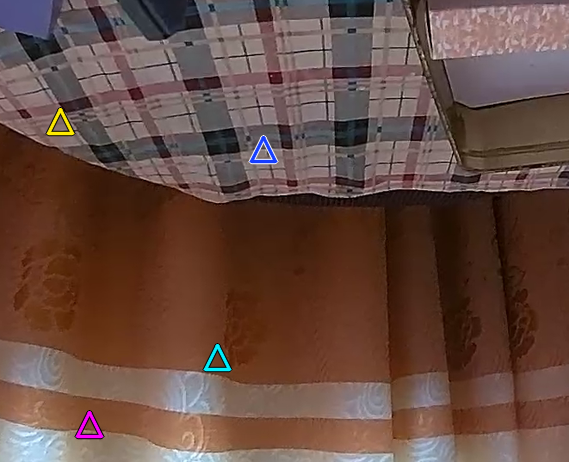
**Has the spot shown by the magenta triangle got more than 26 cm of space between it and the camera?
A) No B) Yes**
B

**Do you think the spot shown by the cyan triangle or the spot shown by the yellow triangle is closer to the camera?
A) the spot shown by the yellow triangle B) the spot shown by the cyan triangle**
A

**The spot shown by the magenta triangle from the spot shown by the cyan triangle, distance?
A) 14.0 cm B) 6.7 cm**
A

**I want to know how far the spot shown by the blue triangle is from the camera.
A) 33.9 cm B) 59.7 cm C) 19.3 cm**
A

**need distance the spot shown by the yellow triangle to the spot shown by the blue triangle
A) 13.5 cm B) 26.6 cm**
A

